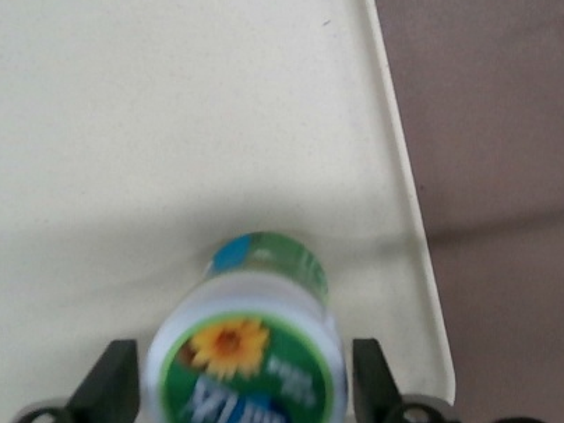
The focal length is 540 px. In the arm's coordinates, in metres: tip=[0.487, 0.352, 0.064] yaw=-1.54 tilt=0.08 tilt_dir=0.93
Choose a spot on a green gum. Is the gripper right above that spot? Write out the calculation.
Green gum: pixel (247, 388)
Spot straight below the gripper: (248, 357)
Offset right in the picture ~ 0.002 m
Offset up in the picture ~ 0.002 m
Picture right, in the arm's axes = (cos(yaw), sin(yaw)) = (cos(-1.54), sin(-1.54)) = (0.031, -1.000)
Picture up, in the arm's axes = (-sin(yaw), cos(yaw)) = (1.000, 0.031)
Move = offset right * picture right + offset up * picture up = 0.002 * (0.031, -1.000) + 0.002 * (1.000, 0.031) = (0.002, -0.002) m
New position = tip + move = (0.487, 0.352) + (0.002, -0.002) = (0.489, 0.350) m
Length of the move = sqrt(0.002**2 + (-0.002)**2) = 0.003 m
Lined up (within 0.02 m)? 0.003 < 0.02, so yes
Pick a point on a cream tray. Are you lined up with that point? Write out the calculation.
Cream tray: pixel (109, 45)
Spot straight below the gripper: (248, 357)
Offset right in the picture ~ -0.064 m
Offset up in the picture ~ 0.102 m
Picture right, in the arm's axes = (cos(yaw), sin(yaw)) = (cos(-1.54), sin(-1.54)) = (0.031, -1.000)
Picture up, in the arm's axes = (-sin(yaw), cos(yaw)) = (1.000, 0.031)
Move = offset right * picture right + offset up * picture up = -0.064 * (0.031, -1.000) + 0.102 * (1.000, 0.031) = (0.100, 0.067) m
New position = tip + move = (0.487, 0.352) + (0.100, 0.067) = (0.587, 0.419) m
Length of the move = sqrt(0.100**2 + 0.067**2) = 0.120 m
Lined up (within 0.02 m)? 0.120 >= 0.02, so no
